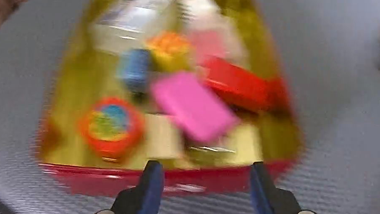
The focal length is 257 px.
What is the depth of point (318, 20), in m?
0.31
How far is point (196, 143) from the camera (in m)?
0.18
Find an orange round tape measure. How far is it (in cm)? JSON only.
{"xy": [111, 128], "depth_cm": 18.8}
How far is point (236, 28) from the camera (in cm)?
27.6
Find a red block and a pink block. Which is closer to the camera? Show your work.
Red block: at (239, 81), depth ≈ 21.2 cm
Pink block: at (193, 108), depth ≈ 18.4 cm
Comparison: 18.4 < 21.2
Closer: pink block
